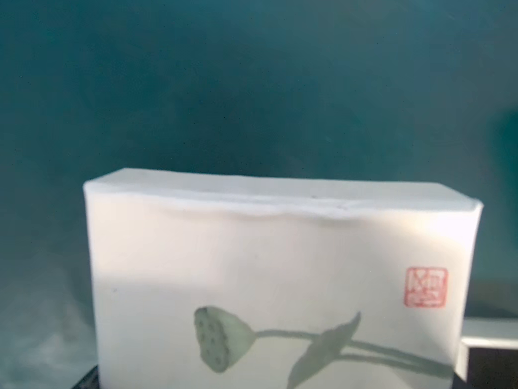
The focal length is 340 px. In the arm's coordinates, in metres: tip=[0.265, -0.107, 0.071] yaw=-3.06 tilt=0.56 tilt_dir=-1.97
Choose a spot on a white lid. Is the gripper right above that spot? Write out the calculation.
White lid: at (279, 292)
Spot straight below the gripper: (265, 361)
Offset right in the picture ≈ -0.005 m, ignoring height (the point only appears right of the landing spot because of the viewpoint)
Offset up in the picture ≈ 0.026 m
Picture right, in the arm's axes = (cos(yaw), sin(yaw)) = (cos(-3.06), sin(-3.06)) = (-0.997, -0.082)
Picture up, in the arm's axes = (-sin(yaw), cos(yaw)) = (0.082, -0.997)
Move = offset right × picture right + offset up × picture up = -0.005 × (-0.997, -0.082) + 0.026 × (0.082, -0.997) = (0.007, -0.026) m
Goal = tip + move = (0.265, -0.107) + (0.007, -0.026) = (0.272, -0.133) m
Length of the move = √(0.007² + (-0.026)²) = 0.027 m
Lined up (within 0.02 m)? 0.027 ≥ 0.02, so no
